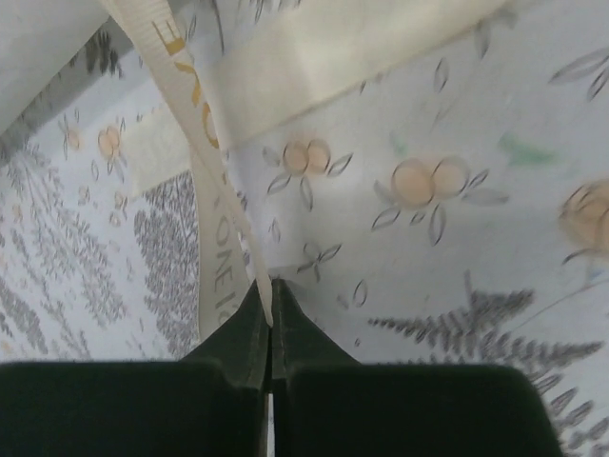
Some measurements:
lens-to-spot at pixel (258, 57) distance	121 mm
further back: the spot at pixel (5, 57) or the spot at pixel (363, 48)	the spot at pixel (5, 57)
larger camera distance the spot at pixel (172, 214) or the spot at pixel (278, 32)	the spot at pixel (172, 214)
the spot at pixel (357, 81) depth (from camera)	109 mm
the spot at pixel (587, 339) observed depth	105 mm
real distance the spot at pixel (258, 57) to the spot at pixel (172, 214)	76 mm
